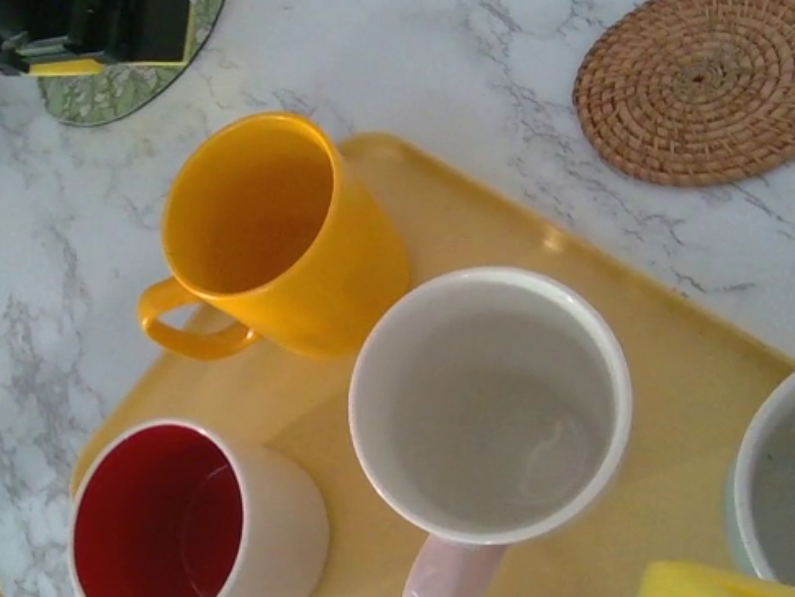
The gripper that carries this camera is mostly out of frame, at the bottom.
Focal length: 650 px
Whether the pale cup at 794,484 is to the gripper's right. Yes
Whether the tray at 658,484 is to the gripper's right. Yes
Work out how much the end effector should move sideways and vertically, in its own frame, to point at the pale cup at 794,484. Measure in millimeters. Right by 166 mm, down by 67 mm
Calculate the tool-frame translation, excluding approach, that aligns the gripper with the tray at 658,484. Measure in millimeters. Right by 131 mm, down by 82 mm
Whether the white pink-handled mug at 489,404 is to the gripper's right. Yes
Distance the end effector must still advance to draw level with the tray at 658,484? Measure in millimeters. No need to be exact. 134 mm
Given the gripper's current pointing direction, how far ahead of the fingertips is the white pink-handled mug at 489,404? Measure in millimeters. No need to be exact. 169 mm
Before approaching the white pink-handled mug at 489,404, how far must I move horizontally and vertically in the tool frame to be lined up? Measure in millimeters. Right by 72 mm, down by 67 mm
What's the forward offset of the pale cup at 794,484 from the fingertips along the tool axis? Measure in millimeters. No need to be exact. 114 mm
